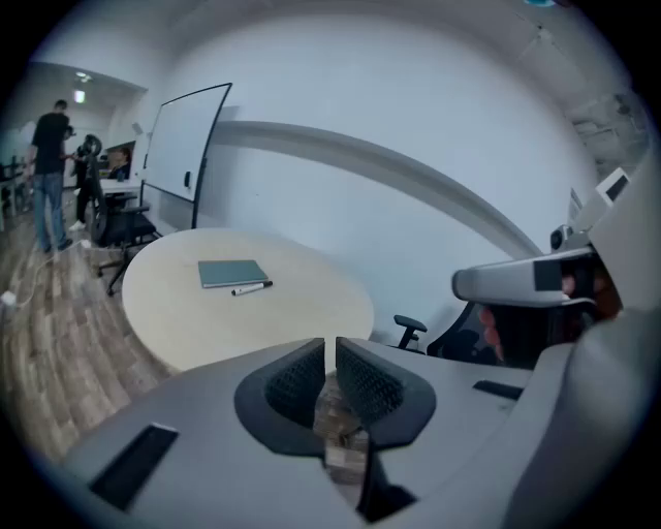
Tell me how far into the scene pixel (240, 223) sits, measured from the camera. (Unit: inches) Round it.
48 in
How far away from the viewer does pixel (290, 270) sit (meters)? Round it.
0.70 m
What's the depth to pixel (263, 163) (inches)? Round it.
41 in
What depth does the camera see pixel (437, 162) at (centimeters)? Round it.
69 cm
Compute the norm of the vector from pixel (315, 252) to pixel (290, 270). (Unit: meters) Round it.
0.40 m
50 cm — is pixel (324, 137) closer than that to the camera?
no
